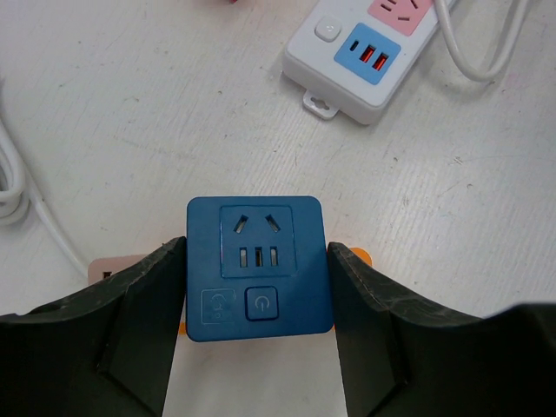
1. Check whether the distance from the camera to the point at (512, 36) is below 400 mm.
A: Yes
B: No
A
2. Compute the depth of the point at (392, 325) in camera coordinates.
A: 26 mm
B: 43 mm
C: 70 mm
C
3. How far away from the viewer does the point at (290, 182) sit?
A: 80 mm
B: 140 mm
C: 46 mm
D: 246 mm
D
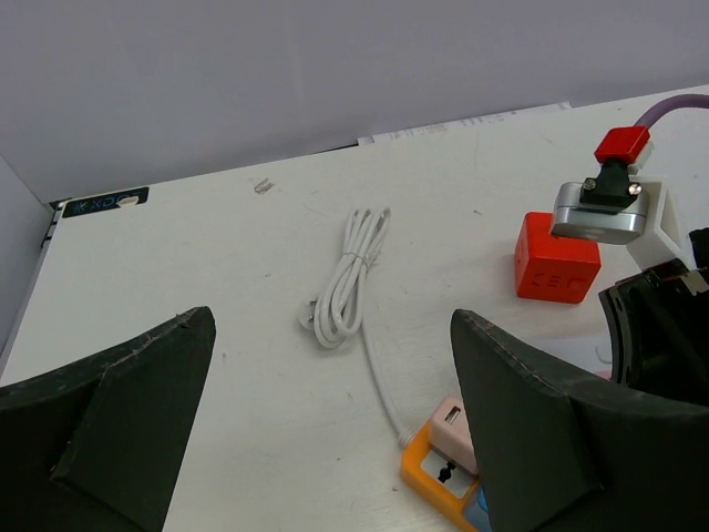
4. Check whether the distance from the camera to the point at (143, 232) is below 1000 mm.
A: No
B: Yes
B
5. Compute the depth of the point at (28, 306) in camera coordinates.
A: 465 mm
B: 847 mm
A
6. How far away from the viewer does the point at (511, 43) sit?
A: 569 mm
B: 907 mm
A
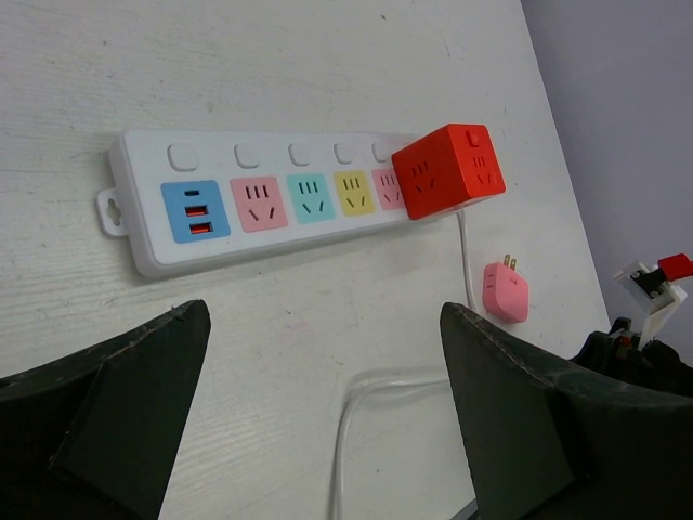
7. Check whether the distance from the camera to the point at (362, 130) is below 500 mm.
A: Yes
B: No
A
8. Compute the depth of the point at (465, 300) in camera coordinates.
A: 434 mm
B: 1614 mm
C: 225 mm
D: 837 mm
A
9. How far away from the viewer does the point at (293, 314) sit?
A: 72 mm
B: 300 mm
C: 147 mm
B
